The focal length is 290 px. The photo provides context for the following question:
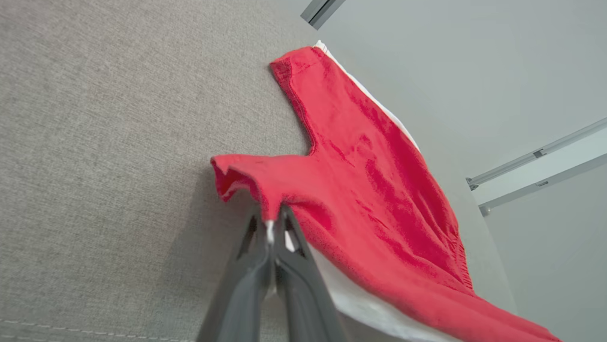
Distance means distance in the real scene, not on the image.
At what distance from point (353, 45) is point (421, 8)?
16.2 centimetres

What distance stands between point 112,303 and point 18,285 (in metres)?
0.040

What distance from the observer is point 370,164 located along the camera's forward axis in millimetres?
286

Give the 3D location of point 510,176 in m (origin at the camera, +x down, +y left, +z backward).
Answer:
(0.022, -0.787, -1.171)

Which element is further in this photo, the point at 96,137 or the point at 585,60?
the point at 585,60

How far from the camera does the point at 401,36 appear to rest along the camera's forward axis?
719mm

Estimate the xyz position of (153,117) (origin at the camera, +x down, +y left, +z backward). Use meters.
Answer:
(-0.033, 0.094, -0.177)

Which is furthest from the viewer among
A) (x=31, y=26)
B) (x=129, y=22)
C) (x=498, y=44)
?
(x=498, y=44)

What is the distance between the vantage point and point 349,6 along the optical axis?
0.647m

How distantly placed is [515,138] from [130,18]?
1.231m

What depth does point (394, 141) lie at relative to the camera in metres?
0.328

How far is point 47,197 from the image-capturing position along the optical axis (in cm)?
12.7

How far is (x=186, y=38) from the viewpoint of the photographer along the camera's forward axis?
0.730 feet

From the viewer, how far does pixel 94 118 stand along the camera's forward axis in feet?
0.501

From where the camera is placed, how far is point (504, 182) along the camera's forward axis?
1.178 m

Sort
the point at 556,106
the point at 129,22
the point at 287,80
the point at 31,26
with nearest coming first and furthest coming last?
1. the point at 31,26
2. the point at 129,22
3. the point at 287,80
4. the point at 556,106

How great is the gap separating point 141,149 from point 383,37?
2.280 ft

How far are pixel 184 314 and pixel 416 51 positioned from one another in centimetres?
79.3

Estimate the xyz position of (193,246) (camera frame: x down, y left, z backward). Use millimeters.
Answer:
(45, 65, -170)

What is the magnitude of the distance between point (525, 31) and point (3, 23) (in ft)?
3.097

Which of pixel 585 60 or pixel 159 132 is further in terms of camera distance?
pixel 585 60

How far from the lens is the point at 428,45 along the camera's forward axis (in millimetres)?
745
